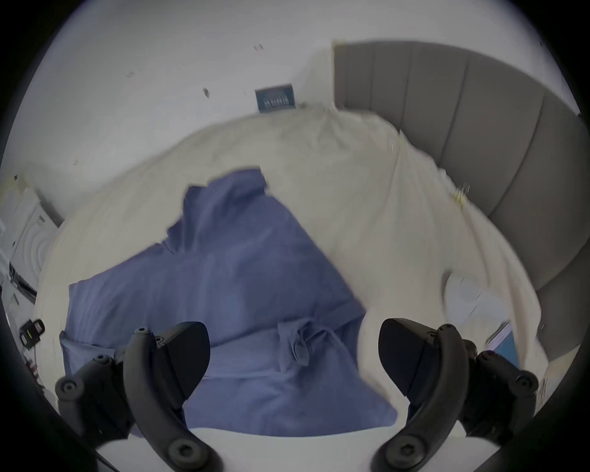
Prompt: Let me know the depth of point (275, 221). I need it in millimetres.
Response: 237 millimetres

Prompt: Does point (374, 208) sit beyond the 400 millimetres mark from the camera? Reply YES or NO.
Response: NO

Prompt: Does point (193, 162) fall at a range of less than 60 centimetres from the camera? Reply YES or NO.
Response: YES

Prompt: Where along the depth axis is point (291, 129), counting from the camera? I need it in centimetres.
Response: 45.0 centimetres

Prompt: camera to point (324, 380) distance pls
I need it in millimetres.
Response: 132 millimetres

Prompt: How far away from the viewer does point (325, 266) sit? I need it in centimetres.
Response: 19.0 centimetres

